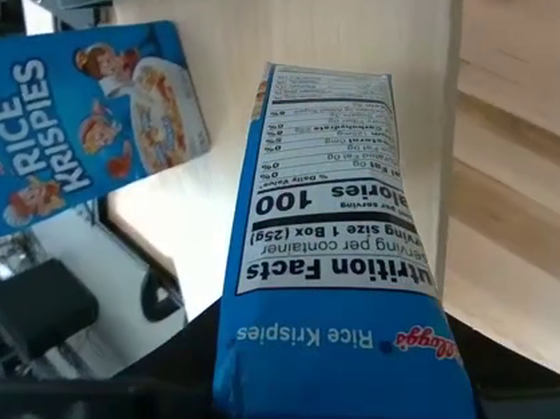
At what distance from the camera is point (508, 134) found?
28.4 centimetres

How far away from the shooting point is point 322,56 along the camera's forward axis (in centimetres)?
18.2

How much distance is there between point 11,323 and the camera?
122.84 inches

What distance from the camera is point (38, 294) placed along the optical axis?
10.913ft

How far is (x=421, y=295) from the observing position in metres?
0.071

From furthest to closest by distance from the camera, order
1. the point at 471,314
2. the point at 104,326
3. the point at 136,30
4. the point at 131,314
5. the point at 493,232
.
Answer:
the point at 104,326
the point at 131,314
the point at 471,314
the point at 493,232
the point at 136,30

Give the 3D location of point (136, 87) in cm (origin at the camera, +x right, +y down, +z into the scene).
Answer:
(-7.0, -6.0, 21.3)

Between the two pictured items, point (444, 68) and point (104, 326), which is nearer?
point (444, 68)

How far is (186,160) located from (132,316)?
122.55 inches

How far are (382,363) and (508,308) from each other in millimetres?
318

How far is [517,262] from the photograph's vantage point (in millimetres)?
312

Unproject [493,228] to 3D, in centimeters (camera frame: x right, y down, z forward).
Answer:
(15.6, 1.4, 31.4)

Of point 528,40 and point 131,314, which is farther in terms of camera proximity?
point 131,314

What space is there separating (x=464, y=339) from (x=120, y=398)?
0.057 meters

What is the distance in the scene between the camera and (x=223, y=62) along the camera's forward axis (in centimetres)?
22.0

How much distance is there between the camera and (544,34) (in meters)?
0.252

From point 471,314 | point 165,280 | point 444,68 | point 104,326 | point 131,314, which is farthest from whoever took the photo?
point 104,326

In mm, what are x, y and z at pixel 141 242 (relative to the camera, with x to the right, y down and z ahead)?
(-217, 51, 675)

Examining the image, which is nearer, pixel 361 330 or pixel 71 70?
pixel 361 330

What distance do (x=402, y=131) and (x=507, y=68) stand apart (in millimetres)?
148

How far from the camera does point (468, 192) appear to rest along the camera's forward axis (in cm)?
31.6

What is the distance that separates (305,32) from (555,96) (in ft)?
0.569
